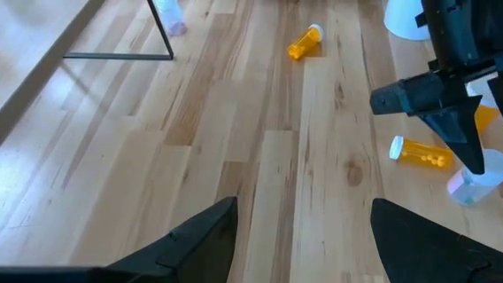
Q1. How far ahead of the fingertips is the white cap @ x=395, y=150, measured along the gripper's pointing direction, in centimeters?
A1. 22.3 cm

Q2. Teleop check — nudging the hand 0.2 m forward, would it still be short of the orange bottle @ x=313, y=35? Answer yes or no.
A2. yes

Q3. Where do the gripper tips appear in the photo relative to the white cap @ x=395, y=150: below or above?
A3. below

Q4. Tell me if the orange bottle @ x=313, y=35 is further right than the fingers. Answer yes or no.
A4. yes

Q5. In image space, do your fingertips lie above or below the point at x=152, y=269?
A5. above

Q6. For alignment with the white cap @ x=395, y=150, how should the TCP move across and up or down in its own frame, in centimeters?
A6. 11.9 cm to the right and 4.6 cm down

